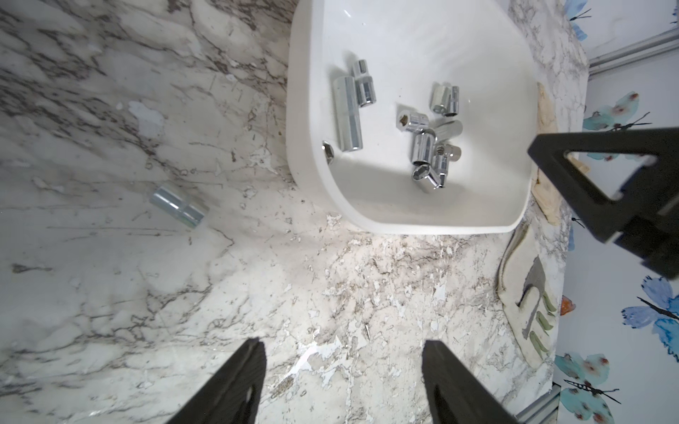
How far are the gripper fingertips from the matt silver socket at <345, 83>? Tell me briefly.
Around 6.4 inches to the matt silver socket at <345, 83>.
